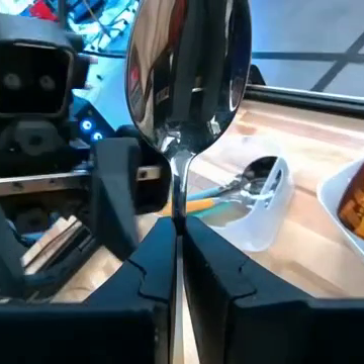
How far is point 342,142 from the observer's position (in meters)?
0.480

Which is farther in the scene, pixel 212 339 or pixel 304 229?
pixel 304 229

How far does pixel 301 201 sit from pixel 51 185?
1.172ft

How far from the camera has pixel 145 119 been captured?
4.27 inches

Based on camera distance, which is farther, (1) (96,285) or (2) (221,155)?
(2) (221,155)

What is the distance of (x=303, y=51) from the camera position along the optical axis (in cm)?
215.1

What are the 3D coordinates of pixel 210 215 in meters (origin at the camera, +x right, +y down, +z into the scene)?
(0.041, 0.051, 0.502)

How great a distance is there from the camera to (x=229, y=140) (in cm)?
61.0

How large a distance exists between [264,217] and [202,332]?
0.357 metres

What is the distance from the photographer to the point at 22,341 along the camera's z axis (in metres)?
0.034

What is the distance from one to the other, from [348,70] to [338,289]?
1.782m

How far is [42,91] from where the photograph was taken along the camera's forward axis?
0.178m

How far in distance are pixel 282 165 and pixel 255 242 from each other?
0.107m

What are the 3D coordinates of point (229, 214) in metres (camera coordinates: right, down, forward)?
(0.068, 0.047, 0.493)

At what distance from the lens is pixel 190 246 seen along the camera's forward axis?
0.091 m

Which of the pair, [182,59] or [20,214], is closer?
[182,59]

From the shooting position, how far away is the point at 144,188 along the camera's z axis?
23.2 cm

